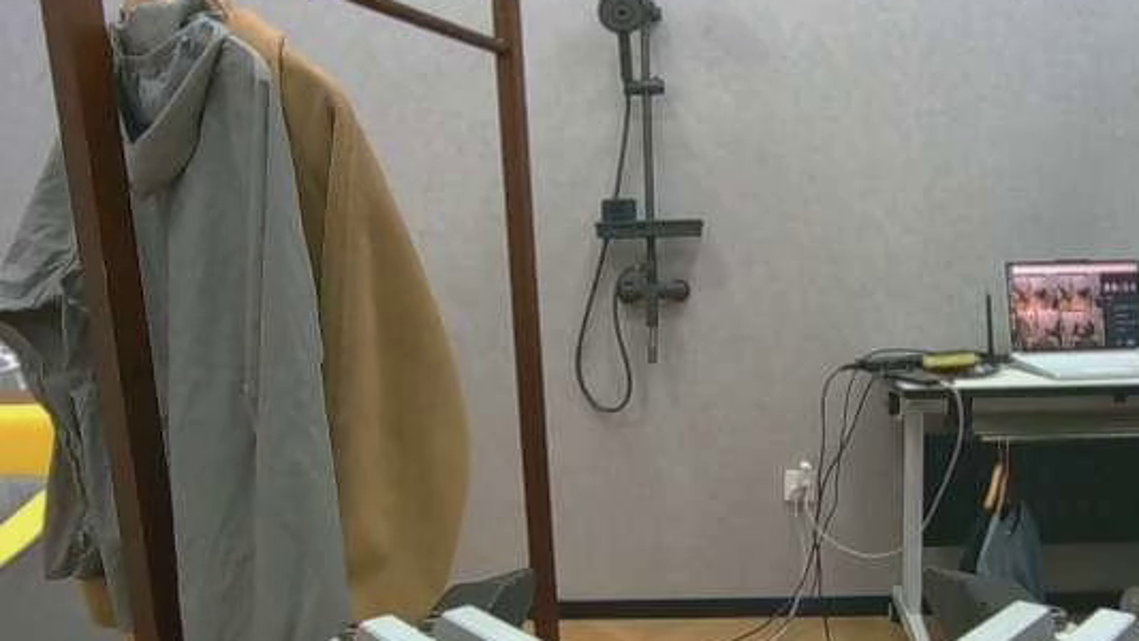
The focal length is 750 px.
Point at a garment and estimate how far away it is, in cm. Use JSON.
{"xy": [210, 176], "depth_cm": 68.7}
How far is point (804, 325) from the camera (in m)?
1.87
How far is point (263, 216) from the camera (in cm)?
66.3
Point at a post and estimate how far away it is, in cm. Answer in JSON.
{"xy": [139, 520], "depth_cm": 71.3}
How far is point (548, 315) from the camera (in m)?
1.89
